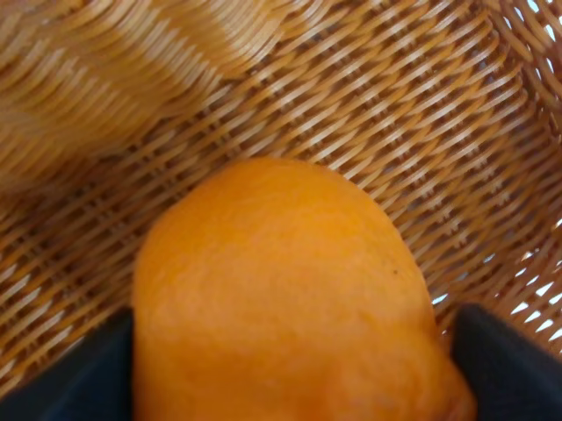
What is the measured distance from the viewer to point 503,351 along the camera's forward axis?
4.08 inches

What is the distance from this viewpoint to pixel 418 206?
0.198 meters

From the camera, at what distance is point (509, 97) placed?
19.5cm

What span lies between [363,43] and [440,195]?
62 millimetres

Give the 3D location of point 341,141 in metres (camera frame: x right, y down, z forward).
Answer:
(0.020, -0.026, 0.191)

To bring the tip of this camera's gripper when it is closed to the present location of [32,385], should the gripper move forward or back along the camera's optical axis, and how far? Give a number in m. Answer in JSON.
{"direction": "back", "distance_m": 0.037}

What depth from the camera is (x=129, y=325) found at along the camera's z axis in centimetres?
11.7

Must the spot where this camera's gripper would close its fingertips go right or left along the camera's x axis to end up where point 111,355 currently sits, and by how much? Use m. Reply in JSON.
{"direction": "left", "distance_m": 0.038}

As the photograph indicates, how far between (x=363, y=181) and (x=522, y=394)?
10.6 cm

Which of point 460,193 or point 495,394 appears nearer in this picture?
point 495,394

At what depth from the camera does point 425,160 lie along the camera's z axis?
19.5 cm

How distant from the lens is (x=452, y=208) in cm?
20.0

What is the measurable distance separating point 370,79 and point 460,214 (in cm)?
6.1

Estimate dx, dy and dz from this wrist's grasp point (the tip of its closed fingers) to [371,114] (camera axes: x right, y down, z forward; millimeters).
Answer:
(27, -66, 66)

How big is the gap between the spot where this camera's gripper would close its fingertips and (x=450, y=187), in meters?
0.102

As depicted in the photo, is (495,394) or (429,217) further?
(429,217)

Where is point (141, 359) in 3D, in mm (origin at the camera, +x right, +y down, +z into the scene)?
(-28, 28, 105)

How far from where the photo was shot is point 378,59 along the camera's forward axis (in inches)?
7.36

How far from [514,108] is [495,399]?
0.401 feet

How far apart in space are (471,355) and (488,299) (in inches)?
3.80

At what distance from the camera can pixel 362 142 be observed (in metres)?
0.191

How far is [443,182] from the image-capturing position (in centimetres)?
19.8

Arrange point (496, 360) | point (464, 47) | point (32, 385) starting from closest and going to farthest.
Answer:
1. point (32, 385)
2. point (496, 360)
3. point (464, 47)

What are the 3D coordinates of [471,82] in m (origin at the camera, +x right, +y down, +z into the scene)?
(0.066, -0.047, 0.192)

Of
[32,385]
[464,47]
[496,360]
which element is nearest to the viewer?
[32,385]

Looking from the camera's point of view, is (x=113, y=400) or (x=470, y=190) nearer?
(x=113, y=400)

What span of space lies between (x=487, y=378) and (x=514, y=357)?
1.3 cm
